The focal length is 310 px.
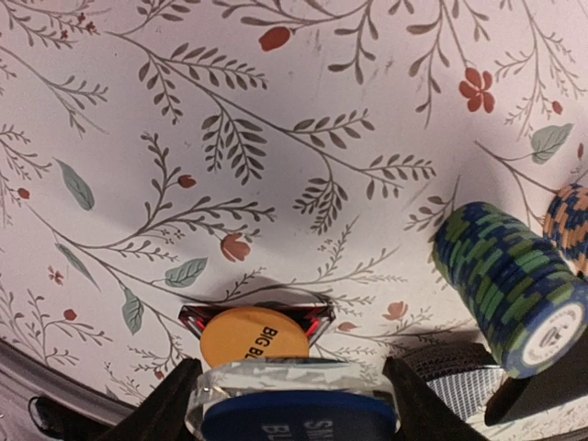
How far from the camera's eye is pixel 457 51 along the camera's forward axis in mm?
96

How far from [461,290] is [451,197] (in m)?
0.04

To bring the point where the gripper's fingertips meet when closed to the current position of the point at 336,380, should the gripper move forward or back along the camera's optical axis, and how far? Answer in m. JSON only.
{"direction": "back", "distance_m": 0.033}

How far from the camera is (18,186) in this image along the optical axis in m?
0.11

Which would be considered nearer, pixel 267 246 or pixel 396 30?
pixel 396 30

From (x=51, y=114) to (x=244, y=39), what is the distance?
0.09 meters

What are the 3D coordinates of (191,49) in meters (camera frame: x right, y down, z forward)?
(-0.035, -0.058, 0.094)

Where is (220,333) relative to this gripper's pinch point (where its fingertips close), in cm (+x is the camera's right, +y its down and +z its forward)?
(-3.0, -0.3, 3.0)

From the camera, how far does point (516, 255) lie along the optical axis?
0.271 ft

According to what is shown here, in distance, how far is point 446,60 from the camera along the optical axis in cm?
9.7

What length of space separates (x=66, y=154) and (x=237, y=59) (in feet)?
0.26

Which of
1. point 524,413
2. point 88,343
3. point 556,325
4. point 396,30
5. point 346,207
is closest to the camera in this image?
point 556,325

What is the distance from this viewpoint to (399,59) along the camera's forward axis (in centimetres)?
9.7

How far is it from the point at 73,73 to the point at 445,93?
0.14 metres

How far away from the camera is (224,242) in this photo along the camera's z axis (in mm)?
123

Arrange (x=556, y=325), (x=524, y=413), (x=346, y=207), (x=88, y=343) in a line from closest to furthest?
(x=556, y=325)
(x=346, y=207)
(x=88, y=343)
(x=524, y=413)

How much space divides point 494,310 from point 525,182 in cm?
7.1

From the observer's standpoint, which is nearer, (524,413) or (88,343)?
(88,343)

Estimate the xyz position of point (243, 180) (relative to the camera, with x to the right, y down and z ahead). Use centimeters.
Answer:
(-1.7, -1.3, 11.3)

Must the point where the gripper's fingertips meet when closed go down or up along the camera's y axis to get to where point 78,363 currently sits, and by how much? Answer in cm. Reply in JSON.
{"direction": "down", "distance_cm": 4.2}

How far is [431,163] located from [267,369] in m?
0.09

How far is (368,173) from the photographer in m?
0.11

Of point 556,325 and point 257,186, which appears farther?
point 257,186

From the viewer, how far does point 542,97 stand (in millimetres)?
101

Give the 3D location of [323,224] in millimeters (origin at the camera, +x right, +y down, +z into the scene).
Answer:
(13, 3, 121)

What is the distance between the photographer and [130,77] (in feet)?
0.32

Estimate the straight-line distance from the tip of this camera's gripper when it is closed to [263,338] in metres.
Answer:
0.03
